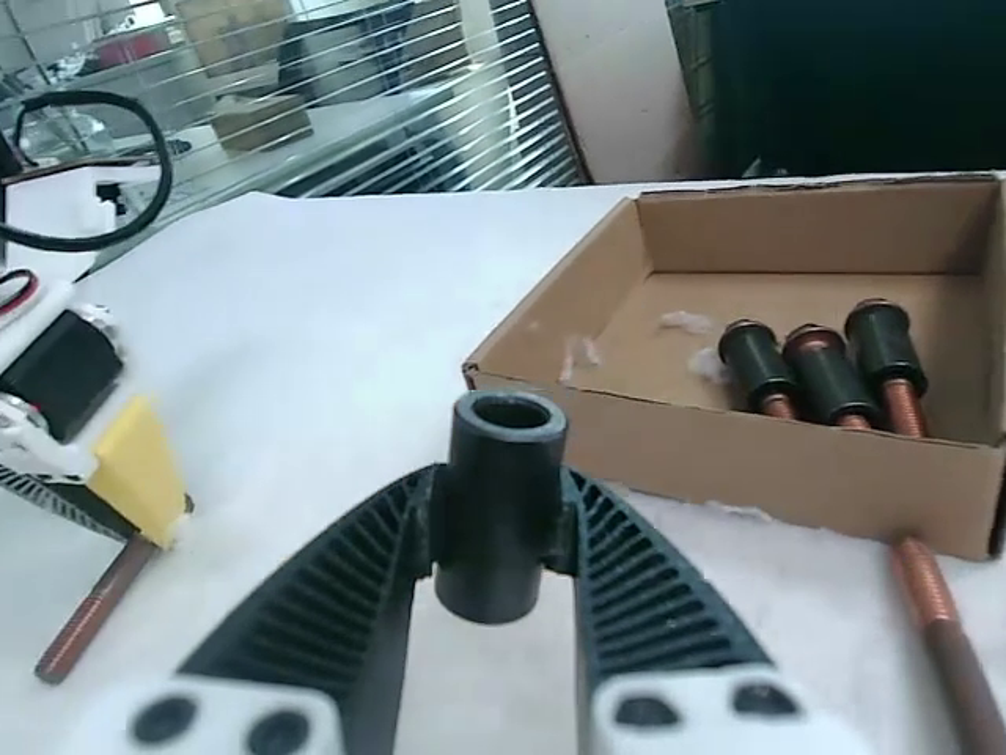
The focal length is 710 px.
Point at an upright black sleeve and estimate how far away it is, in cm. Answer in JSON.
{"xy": [503, 449], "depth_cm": 11.3}
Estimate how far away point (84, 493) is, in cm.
22.1
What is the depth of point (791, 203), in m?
0.311
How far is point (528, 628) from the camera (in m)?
0.199
